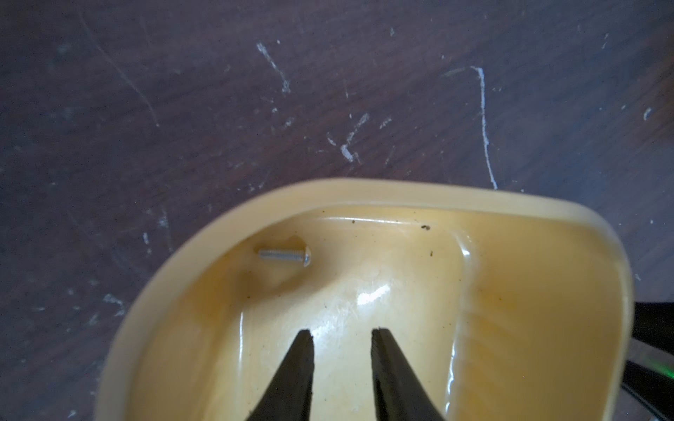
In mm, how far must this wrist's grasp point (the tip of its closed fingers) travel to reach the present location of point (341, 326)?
30

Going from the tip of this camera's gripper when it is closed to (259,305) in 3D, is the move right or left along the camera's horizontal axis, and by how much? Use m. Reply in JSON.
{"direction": "left", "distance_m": 0.038}

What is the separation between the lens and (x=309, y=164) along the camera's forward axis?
0.373 feet

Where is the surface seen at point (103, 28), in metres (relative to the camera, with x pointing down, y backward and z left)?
(-0.062, -0.087, 0.087)

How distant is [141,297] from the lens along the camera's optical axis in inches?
3.99

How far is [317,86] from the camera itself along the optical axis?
0.110 m

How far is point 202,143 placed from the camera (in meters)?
0.100

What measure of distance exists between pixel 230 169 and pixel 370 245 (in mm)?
75

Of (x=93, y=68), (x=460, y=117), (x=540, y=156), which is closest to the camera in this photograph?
(x=93, y=68)

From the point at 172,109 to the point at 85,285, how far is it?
7.6cm

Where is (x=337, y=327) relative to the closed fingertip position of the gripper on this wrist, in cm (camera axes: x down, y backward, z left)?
(0.8, -2.8, 0.1)

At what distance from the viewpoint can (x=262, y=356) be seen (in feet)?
0.380

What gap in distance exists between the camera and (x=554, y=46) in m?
0.145

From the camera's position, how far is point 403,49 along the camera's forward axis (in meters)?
0.119

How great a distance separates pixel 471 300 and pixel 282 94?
5.77 inches

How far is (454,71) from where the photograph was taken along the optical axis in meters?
0.129

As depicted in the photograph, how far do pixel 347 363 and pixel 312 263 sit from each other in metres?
0.057

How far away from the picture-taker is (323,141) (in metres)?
0.114

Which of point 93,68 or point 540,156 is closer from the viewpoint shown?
point 93,68

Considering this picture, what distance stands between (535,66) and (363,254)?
0.491 feet

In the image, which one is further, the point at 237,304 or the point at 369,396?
the point at 369,396

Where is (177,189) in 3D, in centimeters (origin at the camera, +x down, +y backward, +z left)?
(-0.7, -10.0, 6.9)

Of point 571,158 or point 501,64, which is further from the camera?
point 571,158

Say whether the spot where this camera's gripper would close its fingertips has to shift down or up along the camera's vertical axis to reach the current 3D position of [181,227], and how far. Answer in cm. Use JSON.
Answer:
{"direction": "up", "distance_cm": 4.2}

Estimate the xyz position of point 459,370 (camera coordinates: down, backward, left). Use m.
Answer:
(0.092, -0.143, -0.073)

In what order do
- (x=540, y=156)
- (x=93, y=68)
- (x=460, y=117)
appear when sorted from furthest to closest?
(x=540, y=156)
(x=460, y=117)
(x=93, y=68)
